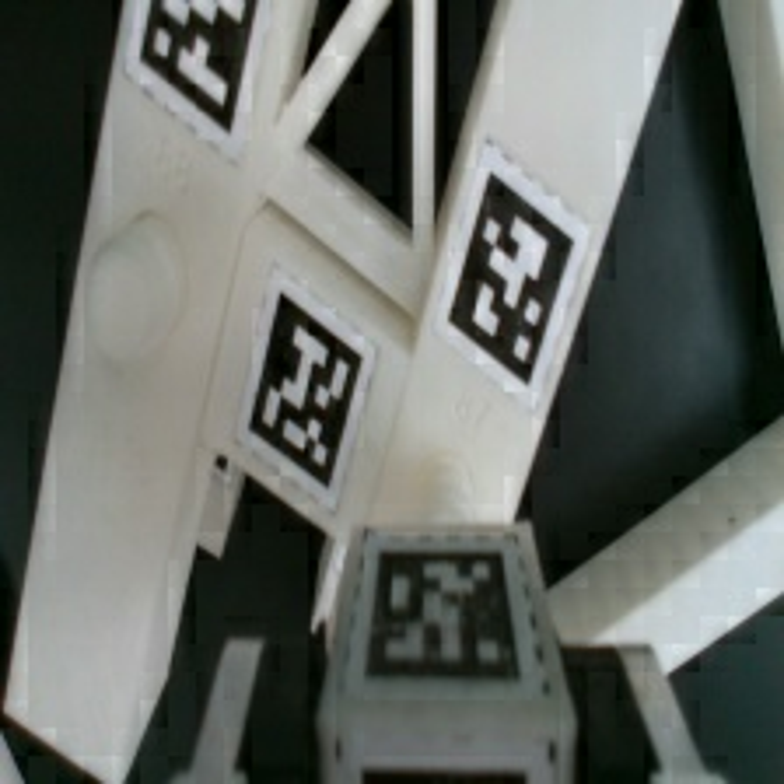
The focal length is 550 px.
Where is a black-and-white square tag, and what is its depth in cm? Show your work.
Location: (306, 393)
Endpoints: (254, 378), (362, 404)
Apparent size = √((362 − 254)² + (404 − 378)²) = 111 px
Physical size ≈ 2.6 cm
Distance = focal length × physical size / apparent size = 550 × 2.6 / 111 = 12.9 cm
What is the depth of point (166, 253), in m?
0.121
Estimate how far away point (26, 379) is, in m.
0.232
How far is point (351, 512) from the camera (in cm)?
13.7
